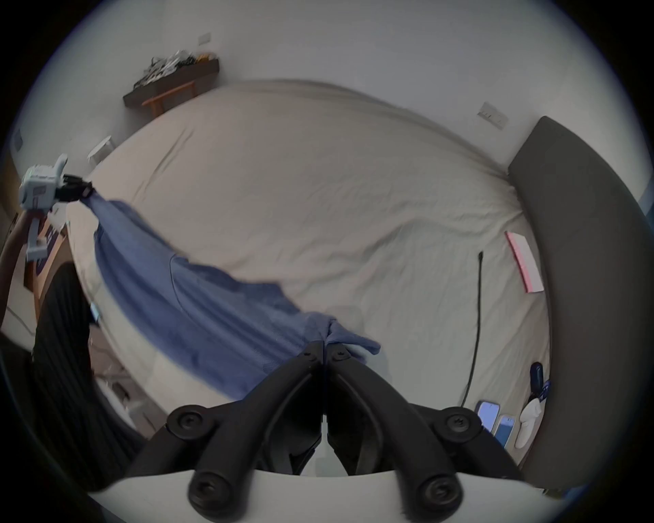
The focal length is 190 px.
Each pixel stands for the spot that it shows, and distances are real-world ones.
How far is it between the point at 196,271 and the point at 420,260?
0.402 m

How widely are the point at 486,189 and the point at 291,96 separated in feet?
3.218

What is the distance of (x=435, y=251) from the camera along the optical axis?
0.363 meters

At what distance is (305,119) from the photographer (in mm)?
580

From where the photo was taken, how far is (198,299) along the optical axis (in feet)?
0.805

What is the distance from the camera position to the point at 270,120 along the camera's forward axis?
0.556 meters

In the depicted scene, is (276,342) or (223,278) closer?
(276,342)

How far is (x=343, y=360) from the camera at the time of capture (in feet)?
0.280

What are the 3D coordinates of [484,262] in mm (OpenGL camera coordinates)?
(390, -1, -374)

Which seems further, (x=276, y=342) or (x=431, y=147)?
(x=431, y=147)

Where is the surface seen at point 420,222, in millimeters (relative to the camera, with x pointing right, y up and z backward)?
(208, 88, -394)

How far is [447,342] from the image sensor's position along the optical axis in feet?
0.904

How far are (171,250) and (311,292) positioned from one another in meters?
0.278

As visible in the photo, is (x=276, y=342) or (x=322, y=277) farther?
(x=322, y=277)

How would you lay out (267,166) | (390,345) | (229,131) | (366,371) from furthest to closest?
(229,131) > (267,166) > (390,345) > (366,371)

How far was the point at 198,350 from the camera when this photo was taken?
0.717 feet

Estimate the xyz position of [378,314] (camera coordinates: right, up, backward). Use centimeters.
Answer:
(8.1, -8.2, -28.8)

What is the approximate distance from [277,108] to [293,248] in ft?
2.307

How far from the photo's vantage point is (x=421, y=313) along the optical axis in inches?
11.67

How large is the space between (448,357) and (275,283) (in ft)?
1.045

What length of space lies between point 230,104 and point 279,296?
3.199ft

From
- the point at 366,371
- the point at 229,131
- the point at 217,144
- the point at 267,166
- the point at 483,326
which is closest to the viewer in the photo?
the point at 366,371

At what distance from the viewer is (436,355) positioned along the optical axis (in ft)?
0.866
